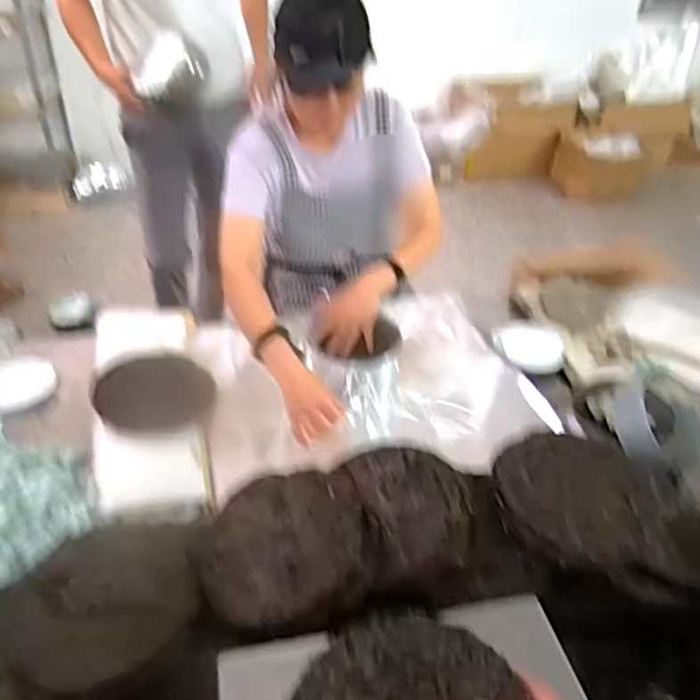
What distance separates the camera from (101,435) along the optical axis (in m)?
1.040

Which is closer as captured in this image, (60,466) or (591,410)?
(60,466)

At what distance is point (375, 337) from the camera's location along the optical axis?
1252mm

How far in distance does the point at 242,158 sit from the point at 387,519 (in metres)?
0.737

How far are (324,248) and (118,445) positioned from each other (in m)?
0.594

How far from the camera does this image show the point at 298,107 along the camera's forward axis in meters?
1.093

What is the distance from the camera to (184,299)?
1987 mm

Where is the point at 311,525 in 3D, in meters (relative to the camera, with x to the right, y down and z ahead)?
(-0.047, 0.214, 0.746)

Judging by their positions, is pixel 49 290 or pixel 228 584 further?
pixel 49 290

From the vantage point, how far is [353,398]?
107.8 centimetres

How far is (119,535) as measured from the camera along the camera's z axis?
2.480 feet

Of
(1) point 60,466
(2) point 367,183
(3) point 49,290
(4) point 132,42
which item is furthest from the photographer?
(3) point 49,290

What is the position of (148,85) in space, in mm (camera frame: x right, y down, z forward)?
(-465, -611, 1417)

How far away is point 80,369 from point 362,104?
0.751 meters

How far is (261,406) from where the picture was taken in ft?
4.021

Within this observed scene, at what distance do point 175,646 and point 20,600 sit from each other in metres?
0.190

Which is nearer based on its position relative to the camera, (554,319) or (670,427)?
(670,427)

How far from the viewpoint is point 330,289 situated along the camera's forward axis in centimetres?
141.4

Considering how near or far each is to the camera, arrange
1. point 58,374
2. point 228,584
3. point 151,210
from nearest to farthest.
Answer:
point 228,584
point 58,374
point 151,210

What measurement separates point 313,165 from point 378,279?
259 millimetres

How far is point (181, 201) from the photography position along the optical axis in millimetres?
1866

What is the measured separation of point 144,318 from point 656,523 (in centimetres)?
99.2

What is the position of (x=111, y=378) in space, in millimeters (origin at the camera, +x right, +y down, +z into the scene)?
(-411, 50, 1059)
